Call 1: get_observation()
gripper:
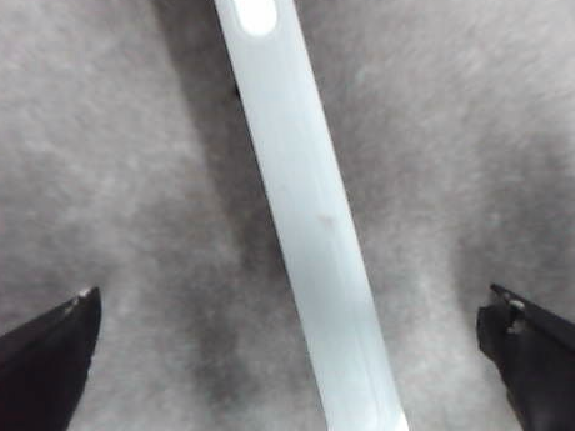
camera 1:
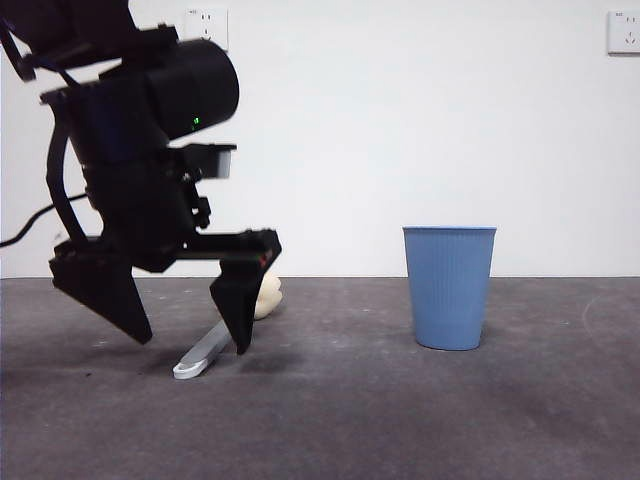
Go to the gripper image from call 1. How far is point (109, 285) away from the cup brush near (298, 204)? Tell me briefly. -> Looks like 54 mm.
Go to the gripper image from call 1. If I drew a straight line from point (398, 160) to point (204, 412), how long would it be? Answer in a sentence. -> They're about 82 mm apart.
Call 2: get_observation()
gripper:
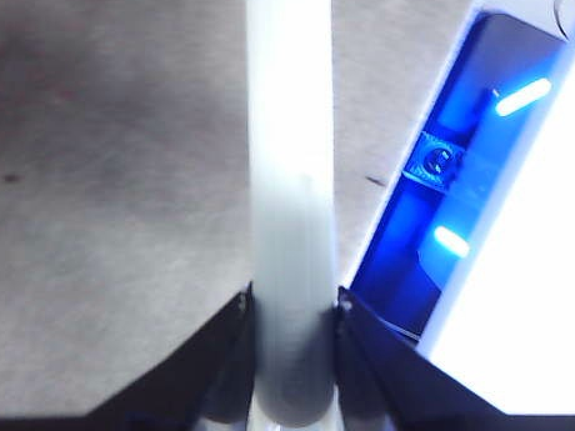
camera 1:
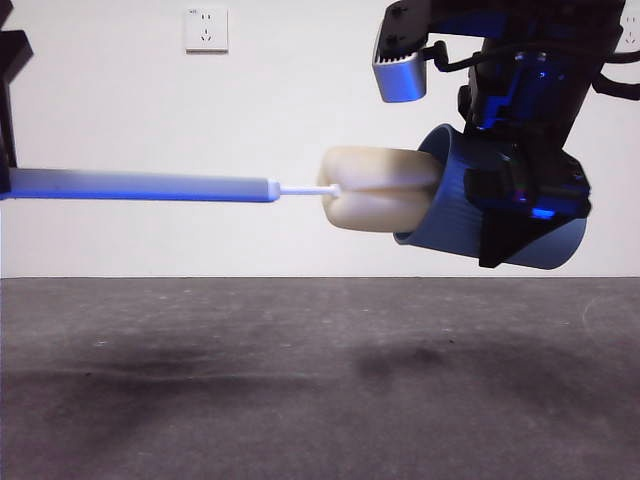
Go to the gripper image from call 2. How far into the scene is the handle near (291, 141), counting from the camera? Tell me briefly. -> Around 110 mm.
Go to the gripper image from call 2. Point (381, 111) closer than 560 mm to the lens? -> Yep
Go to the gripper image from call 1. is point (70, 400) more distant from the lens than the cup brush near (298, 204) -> Nope
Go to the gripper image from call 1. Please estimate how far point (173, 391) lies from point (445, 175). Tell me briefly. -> Straight line: 90 mm.
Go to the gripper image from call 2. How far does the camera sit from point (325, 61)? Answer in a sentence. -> I'd estimate 110 mm.
